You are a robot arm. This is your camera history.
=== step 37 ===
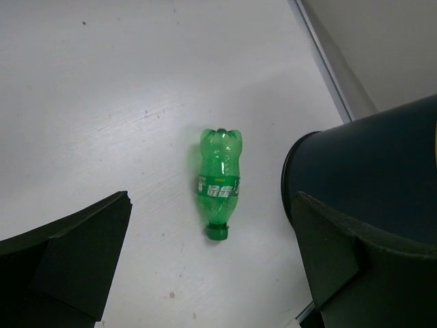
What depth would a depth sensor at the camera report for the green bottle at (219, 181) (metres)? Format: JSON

{"result_m": 0.363}

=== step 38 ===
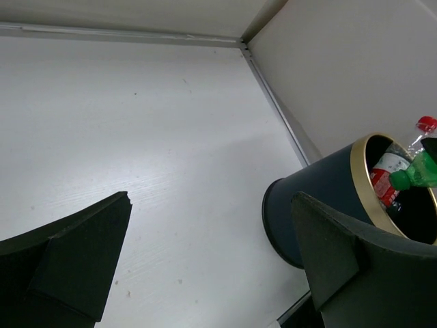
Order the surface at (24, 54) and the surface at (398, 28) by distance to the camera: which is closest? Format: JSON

{"result": "surface at (24, 54)"}

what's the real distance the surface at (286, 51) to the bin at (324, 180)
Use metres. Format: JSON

{"result_m": 0.510}

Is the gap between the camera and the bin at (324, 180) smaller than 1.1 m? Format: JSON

{"result": true}

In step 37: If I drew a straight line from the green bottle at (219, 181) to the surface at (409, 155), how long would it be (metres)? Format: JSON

{"result_m": 0.223}

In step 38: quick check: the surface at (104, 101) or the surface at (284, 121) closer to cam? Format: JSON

{"result": "surface at (104, 101)"}

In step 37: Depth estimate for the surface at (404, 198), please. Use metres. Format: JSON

{"result_m": 0.291}

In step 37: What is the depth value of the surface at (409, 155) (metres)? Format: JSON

{"result_m": 0.289}

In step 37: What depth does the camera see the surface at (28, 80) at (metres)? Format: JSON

{"result_m": 0.329}

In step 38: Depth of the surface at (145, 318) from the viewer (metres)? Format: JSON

{"result_m": 0.423}

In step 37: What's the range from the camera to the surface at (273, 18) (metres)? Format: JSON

{"result_m": 0.524}

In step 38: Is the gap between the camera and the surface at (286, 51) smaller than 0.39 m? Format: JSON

{"result": false}

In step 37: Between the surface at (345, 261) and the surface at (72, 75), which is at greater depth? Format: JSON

{"result": "surface at (72, 75)"}

